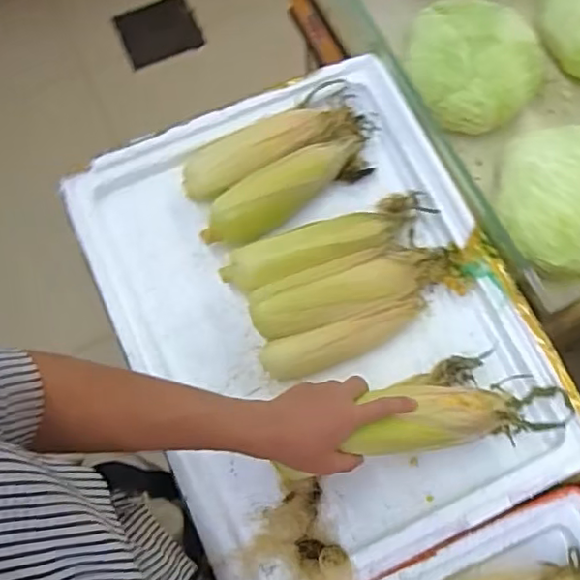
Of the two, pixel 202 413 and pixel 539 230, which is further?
pixel 539 230

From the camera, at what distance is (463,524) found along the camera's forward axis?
632 millimetres

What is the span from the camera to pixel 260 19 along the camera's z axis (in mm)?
1720

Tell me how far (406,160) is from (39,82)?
1436 mm

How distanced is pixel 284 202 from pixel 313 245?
77 millimetres

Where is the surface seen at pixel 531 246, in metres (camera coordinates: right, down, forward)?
(0.286, -0.051, 0.709)

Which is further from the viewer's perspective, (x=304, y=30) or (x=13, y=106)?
(x=13, y=106)

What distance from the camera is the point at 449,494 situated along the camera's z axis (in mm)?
663

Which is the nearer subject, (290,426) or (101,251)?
(290,426)

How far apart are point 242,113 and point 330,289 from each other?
27.7cm

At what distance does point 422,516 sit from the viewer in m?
0.648

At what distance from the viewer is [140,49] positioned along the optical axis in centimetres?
182.9

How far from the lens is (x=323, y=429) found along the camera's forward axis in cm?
57.0

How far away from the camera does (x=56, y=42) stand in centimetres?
184.4

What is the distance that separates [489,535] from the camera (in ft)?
2.074

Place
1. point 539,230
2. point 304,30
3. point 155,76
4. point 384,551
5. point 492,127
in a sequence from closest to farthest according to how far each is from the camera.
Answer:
point 384,551 → point 539,230 → point 492,127 → point 304,30 → point 155,76

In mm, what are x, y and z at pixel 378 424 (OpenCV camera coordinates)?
(87, 133, 588)

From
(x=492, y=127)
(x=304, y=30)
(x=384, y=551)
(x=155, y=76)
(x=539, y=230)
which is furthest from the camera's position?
(x=155, y=76)

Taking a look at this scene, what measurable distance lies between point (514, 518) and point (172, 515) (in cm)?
36.8

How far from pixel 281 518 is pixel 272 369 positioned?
0.169 metres

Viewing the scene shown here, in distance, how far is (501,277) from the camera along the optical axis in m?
0.716

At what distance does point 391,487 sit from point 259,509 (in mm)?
154

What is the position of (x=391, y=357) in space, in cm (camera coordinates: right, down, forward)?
(12.8, 8.6, 75.7)
